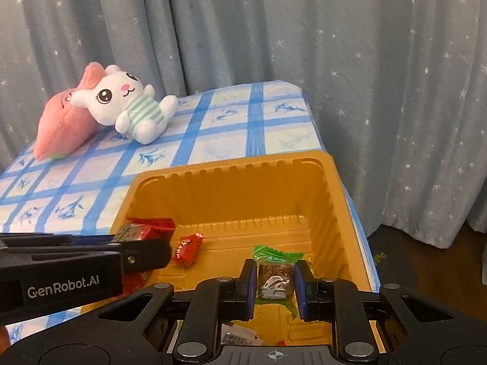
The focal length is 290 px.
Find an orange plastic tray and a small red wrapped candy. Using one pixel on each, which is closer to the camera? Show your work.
Orange plastic tray: at (234, 202), depth ~ 30.5 cm
Small red wrapped candy: at (187, 250), depth ~ 27.0 cm
Comparison: 27.0 < 30.5
Closer: small red wrapped candy
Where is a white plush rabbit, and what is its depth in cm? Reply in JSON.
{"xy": [131, 106], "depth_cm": 43.2}
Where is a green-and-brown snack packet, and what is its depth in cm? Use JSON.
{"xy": [275, 278], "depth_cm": 13.4}
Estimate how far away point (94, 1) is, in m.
0.52
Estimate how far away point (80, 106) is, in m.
0.41
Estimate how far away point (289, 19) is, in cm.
59.3
